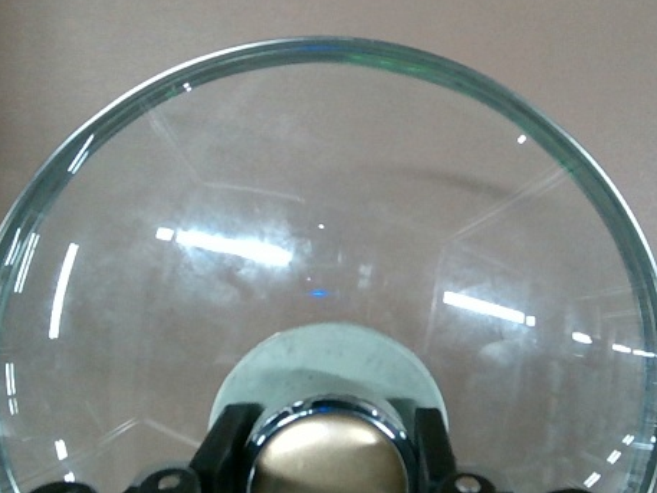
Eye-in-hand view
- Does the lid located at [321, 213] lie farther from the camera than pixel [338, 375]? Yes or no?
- Yes.
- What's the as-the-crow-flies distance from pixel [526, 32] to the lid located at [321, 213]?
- 16.6 cm.
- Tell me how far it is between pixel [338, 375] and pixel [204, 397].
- 20.8 cm.
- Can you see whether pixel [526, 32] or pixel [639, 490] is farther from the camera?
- Pixel [526, 32].
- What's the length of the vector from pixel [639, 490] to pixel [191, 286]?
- 24.0 cm.
